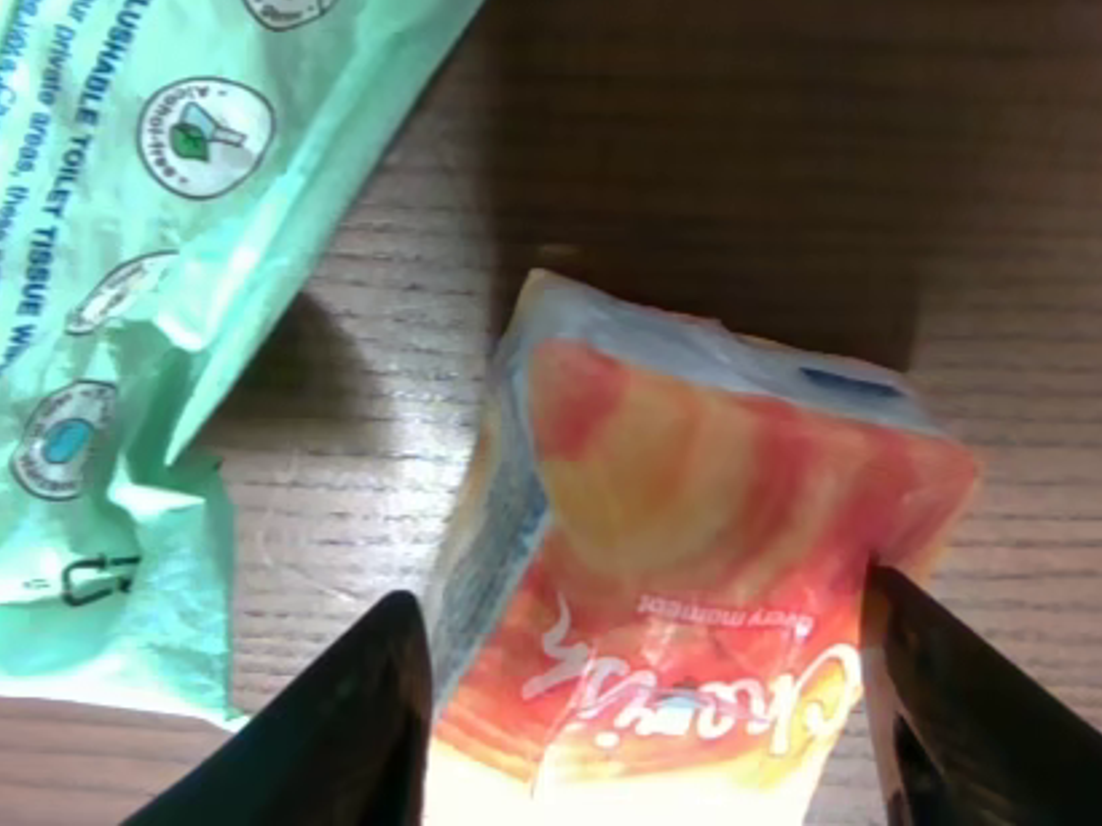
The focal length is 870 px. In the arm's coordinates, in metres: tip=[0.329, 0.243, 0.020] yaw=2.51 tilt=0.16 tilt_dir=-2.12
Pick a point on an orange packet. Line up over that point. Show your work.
Orange packet: at (695, 572)
Where the gripper would land: (620, 659)
Error right in the picture ~ 0.007 m
Error up in the picture ~ 0.013 m
Picture right, in the arm's axes = (cos(yaw), sin(yaw)) = (cos(2.51), sin(2.51)) = (-0.807, 0.590)
Picture up, in the arm's axes = (-sin(yaw), cos(yaw)) = (-0.590, -0.807)
Move = error right * picture right + error up * picture up = 0.007 * (-0.807, 0.590) + 0.013 * (-0.590, -0.807) = (-0.013, -0.006) m
New position = tip + move = (0.329, 0.243) + (-0.013, -0.006) = (0.316, 0.237) m
Distance to move = sqrt((-0.013)**2 + (-0.006)**2) = 0.014 m
Lined up before the move (within 0.02 m)? 0.014 < 0.02, so yes
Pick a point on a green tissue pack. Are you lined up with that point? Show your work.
Green tissue pack: at (95, 264)
Where the gripper would land: (620, 659)
Error right in the picture ~ -0.047 m
Error up in the picture ~ 0.045 m
Picture right, in the arm's axes = (cos(yaw), sin(yaw)) = (cos(2.51), sin(2.51)) = (-0.807, 0.590)
Picture up, in the arm's axes = (-sin(yaw), cos(yaw)) = (-0.590, -0.807)
Move = error right * picture right + error up * picture up = -0.047 * (-0.807, 0.590) + 0.045 * (-0.590, -0.807) = (0.011, -0.064) m
New position = tip + move = (0.329, 0.243) + (0.011, -0.064) = (0.340, 0.179) m
Distance to move = sqrt(0.011**2 + (-0.064)**2) = 0.065 m
Lined up (within 0.02 m)? 0.065 >= 0.02, so no
